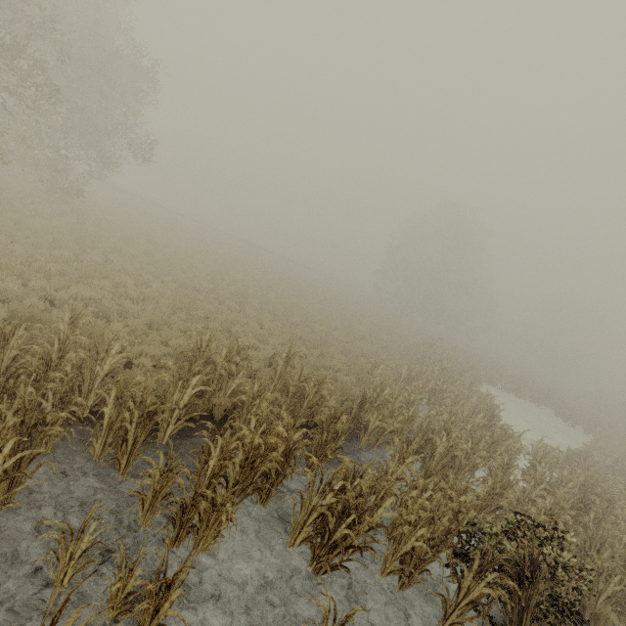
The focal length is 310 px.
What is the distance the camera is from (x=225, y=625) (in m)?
4.18

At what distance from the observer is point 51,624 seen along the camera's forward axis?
2385 mm

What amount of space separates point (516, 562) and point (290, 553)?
13.6ft

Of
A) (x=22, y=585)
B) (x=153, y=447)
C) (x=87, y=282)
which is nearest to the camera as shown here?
(x=22, y=585)

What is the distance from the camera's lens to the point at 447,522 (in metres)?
5.65

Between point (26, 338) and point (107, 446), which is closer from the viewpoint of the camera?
point (107, 446)

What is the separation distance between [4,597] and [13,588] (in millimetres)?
96

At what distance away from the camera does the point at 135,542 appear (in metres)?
4.61

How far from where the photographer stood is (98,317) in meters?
9.44

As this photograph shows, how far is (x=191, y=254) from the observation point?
21.9 m

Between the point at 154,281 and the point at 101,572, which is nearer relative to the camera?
the point at 101,572

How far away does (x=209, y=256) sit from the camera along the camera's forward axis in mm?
24828

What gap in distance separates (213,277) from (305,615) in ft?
56.2

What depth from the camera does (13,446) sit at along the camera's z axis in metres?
3.82

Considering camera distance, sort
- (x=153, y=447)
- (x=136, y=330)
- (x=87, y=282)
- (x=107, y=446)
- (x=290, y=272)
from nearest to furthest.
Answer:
1. (x=107, y=446)
2. (x=153, y=447)
3. (x=136, y=330)
4. (x=87, y=282)
5. (x=290, y=272)

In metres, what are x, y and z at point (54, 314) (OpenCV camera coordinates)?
(-6.90, 0.04, 8.34)

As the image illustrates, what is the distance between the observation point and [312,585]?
16.9ft

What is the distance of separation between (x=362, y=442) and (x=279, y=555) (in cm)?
459

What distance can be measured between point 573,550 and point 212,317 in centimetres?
1326

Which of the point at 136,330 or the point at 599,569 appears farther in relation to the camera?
the point at 136,330

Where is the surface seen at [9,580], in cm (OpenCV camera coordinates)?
(-358, 315, 369)
